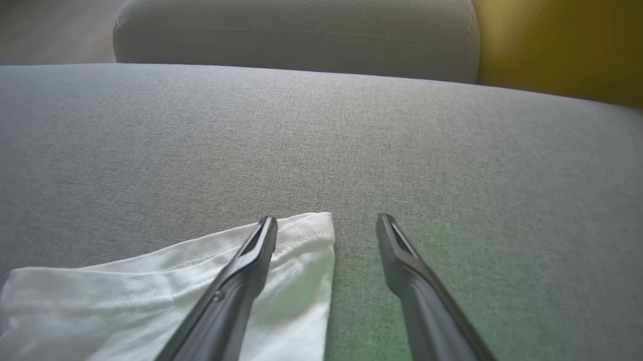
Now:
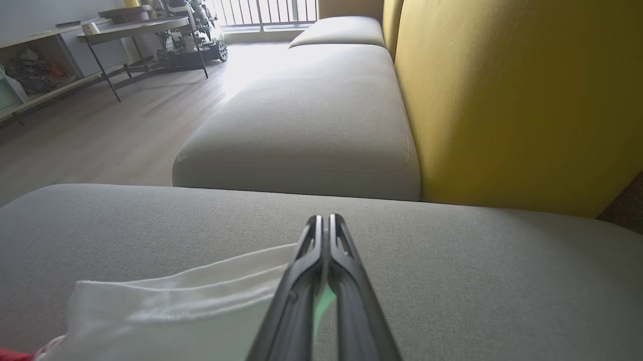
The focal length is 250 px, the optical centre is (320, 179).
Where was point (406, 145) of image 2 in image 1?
[468, 4]
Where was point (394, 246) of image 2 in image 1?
[487, 152]
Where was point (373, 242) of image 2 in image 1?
[451, 145]
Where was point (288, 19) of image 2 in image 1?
out of view
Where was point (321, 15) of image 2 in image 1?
out of view
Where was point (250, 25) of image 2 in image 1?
out of view
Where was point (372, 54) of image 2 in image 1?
out of view
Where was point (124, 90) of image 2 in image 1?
out of view
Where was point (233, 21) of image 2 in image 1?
out of view
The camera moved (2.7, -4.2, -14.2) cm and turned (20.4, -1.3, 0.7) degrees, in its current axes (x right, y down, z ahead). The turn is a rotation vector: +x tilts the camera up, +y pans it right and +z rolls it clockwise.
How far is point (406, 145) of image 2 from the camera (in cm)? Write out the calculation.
Match in image 1: (468, 4)
Lens distortion: too large to triangulate
Depth by eye ~ 55.1 cm
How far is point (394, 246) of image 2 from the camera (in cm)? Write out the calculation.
Match in image 1: (487, 152)
Lens distortion: small
Corrected for the turn = (487, 152) rotated by (-20.4, 1.3, -0.7) degrees = (500, 241)
Disparity in x = 500 - 394 = 106 px
Pixels from centre = 500 - 320 = 180 px
Depth = (focal length * move right - pixels from centre * move ahead) / disparity = (250 * 2.7 - 180 * (-14.2)) / 106 = (675 - (-2556)) / 106 = 3231 / 106 = 30.5 cm
